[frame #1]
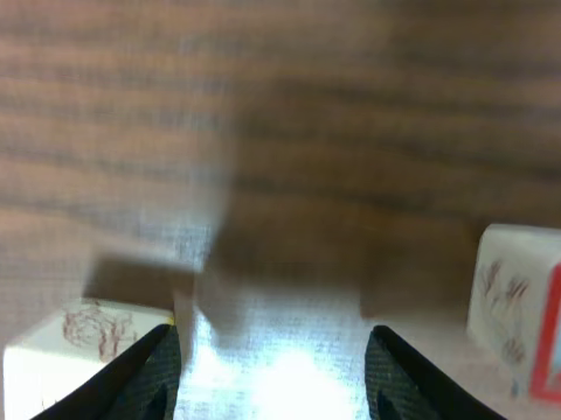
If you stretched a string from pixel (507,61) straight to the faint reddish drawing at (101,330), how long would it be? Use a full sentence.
The estimated distance from the faint reddish drawing at (101,330) to pixel (507,61) is 124 mm.

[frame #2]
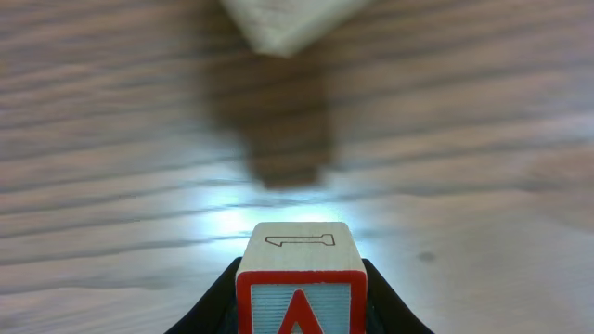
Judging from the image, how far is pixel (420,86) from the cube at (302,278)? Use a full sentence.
The vector from pixel (420,86) to the cube at (302,278) has a length of 82 mm.

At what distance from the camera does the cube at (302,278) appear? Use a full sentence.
The z-distance from the camera to the cube at (302,278) is 69 mm.

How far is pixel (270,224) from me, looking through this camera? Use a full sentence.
Pixel (270,224) lies at roughly 94 mm from the camera.

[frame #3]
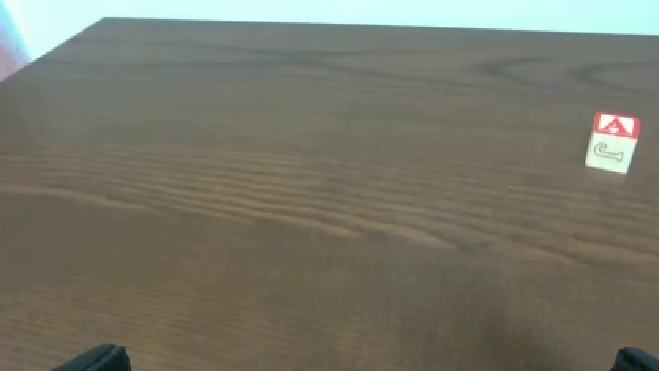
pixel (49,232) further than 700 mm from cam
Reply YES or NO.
NO.

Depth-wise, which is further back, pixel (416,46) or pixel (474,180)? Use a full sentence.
As for pixel (416,46) and pixel (474,180), the farther away is pixel (416,46).

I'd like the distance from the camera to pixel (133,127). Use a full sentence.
Relative to the camera, pixel (133,127) sits at a depth of 480 mm.

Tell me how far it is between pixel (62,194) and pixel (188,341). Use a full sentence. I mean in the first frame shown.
The vector from pixel (62,194) to pixel (188,341) has a length of 57 mm.

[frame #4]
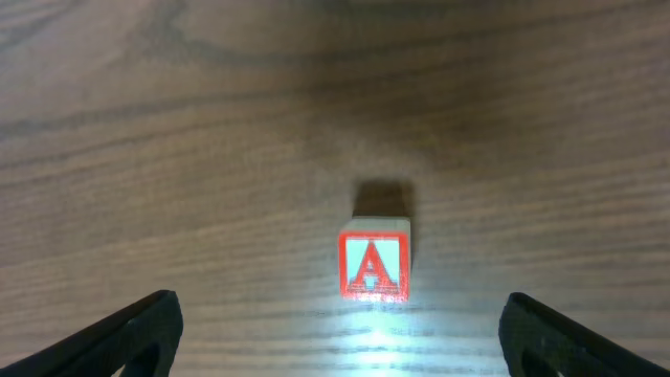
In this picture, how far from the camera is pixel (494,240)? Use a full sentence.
Measured from the camera, pixel (494,240) is 161 mm away.

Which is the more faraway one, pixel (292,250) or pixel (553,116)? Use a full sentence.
For pixel (292,250) versus pixel (553,116), the deeper object is pixel (292,250).

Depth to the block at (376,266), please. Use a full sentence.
In camera coordinates, the block at (376,266) has a depth of 144 mm.

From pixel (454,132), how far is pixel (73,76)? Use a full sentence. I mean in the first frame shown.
The actual distance between pixel (454,132) and pixel (73,76) is close to 103 mm.

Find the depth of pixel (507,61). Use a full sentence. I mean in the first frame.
Along the camera's viewing axis, pixel (507,61) is 94 mm out.

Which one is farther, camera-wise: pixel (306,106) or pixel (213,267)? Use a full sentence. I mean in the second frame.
For pixel (306,106) versus pixel (213,267), the deeper object is pixel (213,267).

